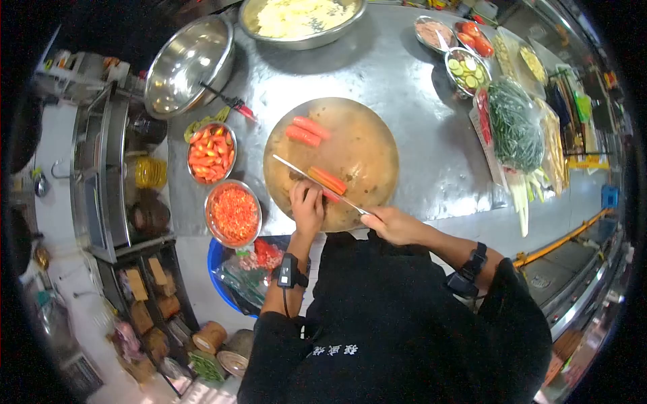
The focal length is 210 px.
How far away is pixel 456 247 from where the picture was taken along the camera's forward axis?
0.288 m

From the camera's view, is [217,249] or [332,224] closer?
[332,224]

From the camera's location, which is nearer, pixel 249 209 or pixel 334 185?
pixel 334 185

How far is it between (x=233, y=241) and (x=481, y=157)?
31.05 inches

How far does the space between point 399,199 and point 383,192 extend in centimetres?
7.2

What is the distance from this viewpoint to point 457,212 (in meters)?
0.517

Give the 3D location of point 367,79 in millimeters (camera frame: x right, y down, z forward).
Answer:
(123, -331, 517)

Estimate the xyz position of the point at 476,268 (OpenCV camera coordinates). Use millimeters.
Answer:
(261, 126, 267)

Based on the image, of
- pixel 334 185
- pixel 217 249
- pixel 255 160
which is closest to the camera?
pixel 334 185

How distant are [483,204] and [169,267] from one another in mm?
1860

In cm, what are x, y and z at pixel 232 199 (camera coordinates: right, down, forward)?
(-25.7, 1.1, 53.7)

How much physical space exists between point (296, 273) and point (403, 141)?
42.3 cm

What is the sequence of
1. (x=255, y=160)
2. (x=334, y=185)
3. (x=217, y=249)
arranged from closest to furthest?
(x=334, y=185) < (x=255, y=160) < (x=217, y=249)

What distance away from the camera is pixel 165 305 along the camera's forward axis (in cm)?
107.4

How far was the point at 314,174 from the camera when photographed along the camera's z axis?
498 mm

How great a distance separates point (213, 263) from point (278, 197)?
1.926 feet

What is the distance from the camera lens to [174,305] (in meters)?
1.144

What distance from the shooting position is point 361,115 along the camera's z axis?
489mm

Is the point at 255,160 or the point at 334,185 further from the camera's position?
the point at 255,160

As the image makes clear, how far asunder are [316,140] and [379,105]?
0.204m

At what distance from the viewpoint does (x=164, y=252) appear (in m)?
1.098

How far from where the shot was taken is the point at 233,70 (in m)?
0.546

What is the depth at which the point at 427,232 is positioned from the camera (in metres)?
0.321
